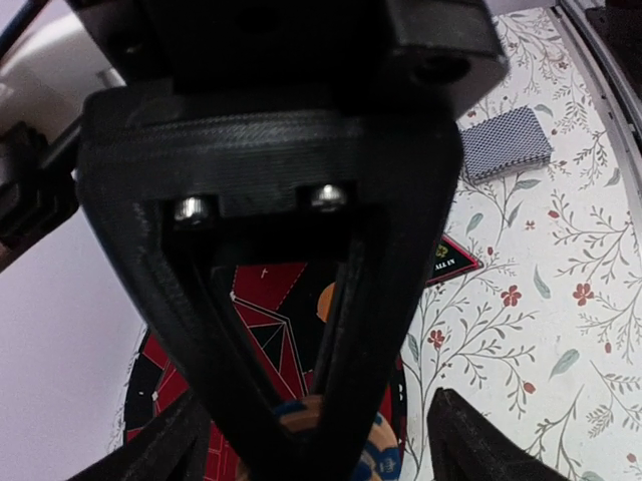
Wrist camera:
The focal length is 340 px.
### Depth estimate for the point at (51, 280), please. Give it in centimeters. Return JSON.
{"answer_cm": 43.4}

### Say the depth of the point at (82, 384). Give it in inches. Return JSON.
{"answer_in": 17.6}

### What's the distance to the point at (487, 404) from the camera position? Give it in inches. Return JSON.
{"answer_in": 8.7}

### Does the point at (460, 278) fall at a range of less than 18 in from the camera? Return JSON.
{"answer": true}

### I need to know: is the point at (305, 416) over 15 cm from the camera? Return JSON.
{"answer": false}

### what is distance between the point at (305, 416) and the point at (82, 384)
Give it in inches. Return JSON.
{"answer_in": 23.2}

